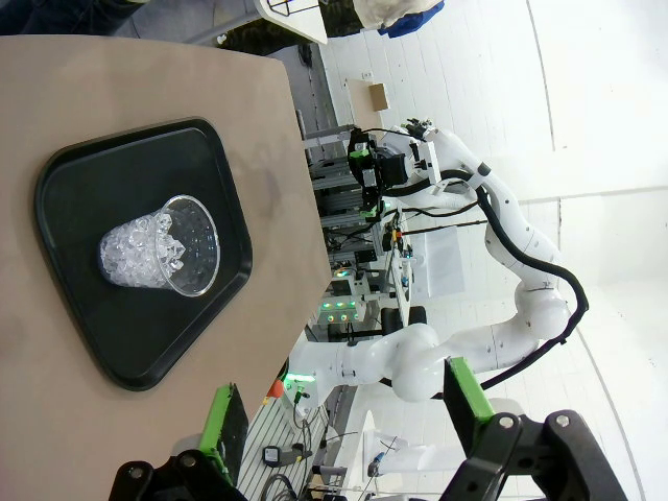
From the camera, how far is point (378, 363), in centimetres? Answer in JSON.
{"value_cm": 92.1}
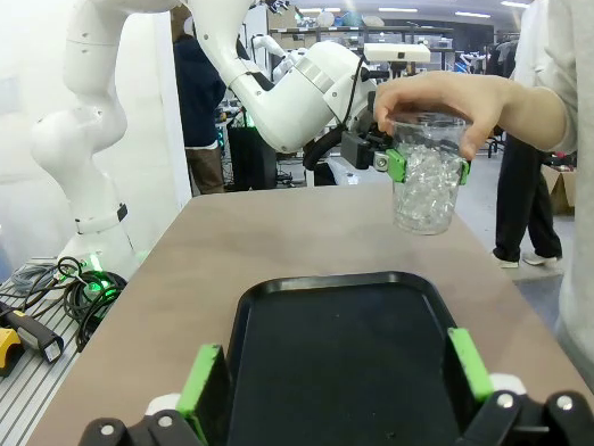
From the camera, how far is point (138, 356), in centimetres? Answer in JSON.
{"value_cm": 45.1}
